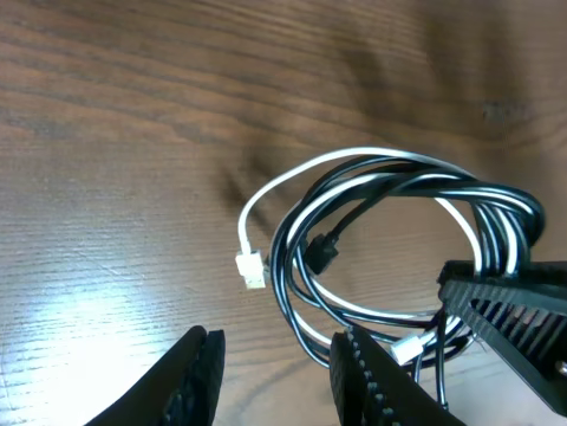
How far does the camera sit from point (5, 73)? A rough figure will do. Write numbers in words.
Twenty centimetres.

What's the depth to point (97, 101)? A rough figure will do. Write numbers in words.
Twenty-three centimetres.

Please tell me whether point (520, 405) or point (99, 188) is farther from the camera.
Point (520, 405).

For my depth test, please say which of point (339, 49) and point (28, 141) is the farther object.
Point (339, 49).

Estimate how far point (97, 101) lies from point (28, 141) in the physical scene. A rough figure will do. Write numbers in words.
Four centimetres.

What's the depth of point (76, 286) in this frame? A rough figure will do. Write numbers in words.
Twenty-four centimetres.

